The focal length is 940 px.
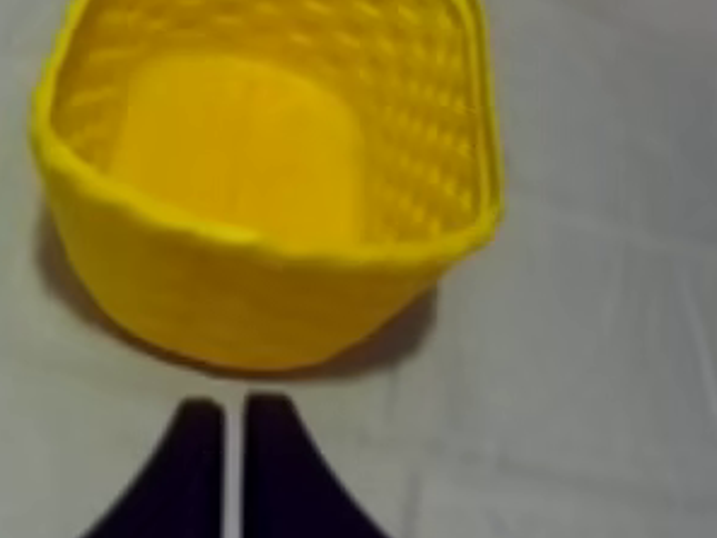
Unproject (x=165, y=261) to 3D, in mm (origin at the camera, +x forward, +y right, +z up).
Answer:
(317, -66, 2)

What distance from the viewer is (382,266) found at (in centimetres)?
31.8

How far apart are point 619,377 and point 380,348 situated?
0.418 feet

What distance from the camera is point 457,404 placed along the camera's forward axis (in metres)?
0.421

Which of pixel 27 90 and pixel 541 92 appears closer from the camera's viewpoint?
pixel 27 90

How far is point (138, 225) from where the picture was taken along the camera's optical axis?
0.991 ft

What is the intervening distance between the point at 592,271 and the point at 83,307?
10.41 inches

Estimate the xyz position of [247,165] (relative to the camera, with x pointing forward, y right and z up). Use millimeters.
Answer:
(458, -54, 51)

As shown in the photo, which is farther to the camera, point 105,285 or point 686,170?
point 686,170

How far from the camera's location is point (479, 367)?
436mm

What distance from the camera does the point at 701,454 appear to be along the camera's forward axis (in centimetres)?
44.6

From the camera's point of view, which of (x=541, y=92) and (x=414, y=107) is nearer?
(x=414, y=107)

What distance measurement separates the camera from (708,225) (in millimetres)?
546

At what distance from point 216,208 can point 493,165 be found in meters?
0.139

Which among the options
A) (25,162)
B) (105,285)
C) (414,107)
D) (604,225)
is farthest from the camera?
(604,225)

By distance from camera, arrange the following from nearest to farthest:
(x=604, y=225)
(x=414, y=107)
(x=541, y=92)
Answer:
(x=414, y=107)
(x=604, y=225)
(x=541, y=92)

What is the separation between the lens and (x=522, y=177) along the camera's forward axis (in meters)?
0.517

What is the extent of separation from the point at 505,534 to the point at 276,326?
13.8 centimetres

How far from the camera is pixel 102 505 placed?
1.131 ft

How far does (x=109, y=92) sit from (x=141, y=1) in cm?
5.1

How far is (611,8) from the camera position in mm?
639

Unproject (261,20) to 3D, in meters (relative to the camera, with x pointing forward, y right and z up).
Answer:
(0.480, -0.050, 0.131)

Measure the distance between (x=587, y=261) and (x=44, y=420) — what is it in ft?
0.960
